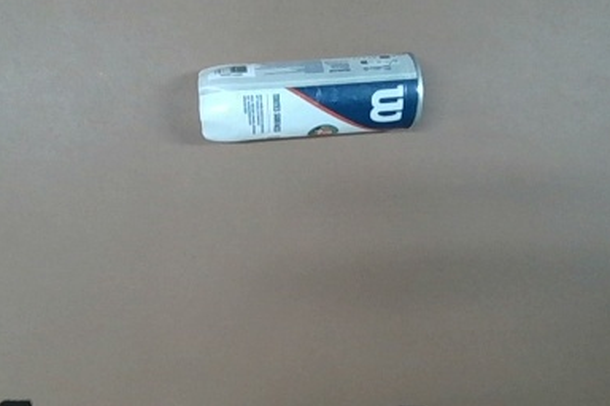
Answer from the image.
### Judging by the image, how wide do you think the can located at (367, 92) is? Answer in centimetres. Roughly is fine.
Something like 7 centimetres.

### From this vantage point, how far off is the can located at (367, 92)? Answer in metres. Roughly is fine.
Roughly 0.58 metres from the viewpoint.

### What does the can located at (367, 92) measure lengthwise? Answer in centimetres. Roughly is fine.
About 21 centimetres.

